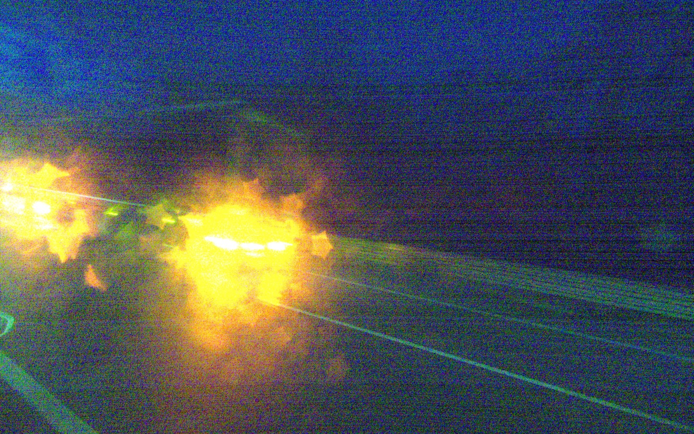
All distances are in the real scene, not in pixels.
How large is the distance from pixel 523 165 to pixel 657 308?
10057 mm

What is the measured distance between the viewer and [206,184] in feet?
27.9

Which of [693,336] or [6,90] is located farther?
[6,90]

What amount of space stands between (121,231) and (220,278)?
4.77m

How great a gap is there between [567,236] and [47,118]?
2283 cm

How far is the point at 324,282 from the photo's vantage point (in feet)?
30.0

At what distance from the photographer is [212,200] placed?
28.0 feet

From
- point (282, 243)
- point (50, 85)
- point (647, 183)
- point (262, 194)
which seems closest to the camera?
point (262, 194)

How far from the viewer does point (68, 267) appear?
6919 mm

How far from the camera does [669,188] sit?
17387 mm

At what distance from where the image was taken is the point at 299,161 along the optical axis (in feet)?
29.8

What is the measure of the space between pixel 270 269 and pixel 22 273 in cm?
464

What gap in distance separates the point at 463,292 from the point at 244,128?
325 inches

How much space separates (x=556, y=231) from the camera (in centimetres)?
1739

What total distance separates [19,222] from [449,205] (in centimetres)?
2095

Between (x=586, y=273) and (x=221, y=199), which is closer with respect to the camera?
(x=221, y=199)

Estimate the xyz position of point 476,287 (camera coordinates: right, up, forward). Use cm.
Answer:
(416, -190, 1162)

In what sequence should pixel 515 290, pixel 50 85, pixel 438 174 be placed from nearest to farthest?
pixel 515 290
pixel 50 85
pixel 438 174

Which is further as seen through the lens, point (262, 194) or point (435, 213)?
point (435, 213)

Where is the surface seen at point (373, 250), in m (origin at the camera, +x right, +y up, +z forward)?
(0.92, -0.86, 13.39)

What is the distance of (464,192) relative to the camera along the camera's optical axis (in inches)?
964

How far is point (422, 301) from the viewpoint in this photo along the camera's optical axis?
28.8ft

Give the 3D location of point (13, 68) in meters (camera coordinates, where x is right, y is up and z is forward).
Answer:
(-15.08, 6.83, 16.06)
